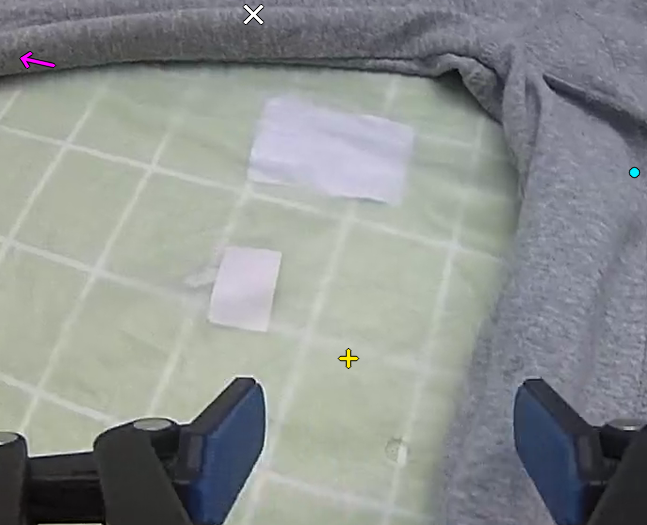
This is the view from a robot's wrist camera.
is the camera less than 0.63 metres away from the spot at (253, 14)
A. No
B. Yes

B

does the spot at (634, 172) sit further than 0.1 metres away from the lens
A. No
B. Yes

B

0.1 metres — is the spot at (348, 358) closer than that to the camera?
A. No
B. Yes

A

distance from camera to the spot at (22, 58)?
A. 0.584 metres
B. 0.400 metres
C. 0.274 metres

C

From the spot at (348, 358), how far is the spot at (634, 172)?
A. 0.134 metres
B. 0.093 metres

A

